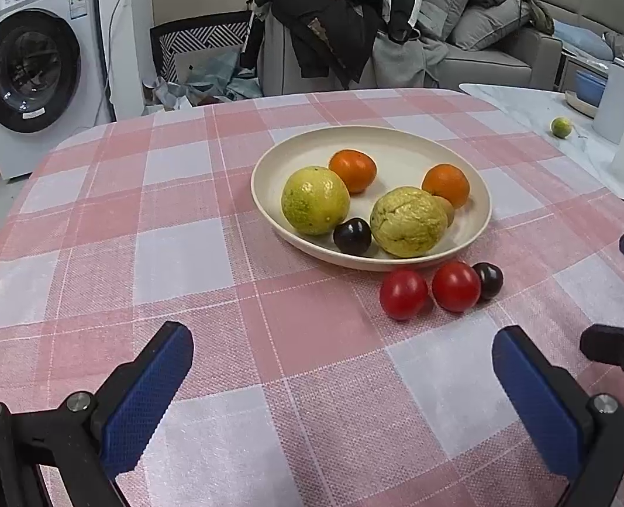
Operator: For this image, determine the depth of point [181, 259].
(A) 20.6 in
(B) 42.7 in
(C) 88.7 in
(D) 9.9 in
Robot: (D)
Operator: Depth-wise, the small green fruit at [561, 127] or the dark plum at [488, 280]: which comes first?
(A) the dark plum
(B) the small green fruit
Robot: (A)
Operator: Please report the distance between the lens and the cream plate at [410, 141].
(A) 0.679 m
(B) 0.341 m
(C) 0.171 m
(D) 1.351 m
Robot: (B)
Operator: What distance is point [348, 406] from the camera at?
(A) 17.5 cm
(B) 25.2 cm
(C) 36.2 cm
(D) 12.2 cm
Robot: (A)
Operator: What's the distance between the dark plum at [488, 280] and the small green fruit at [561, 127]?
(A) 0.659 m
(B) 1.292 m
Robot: (A)
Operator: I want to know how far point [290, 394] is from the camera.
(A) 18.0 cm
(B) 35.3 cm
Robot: (A)
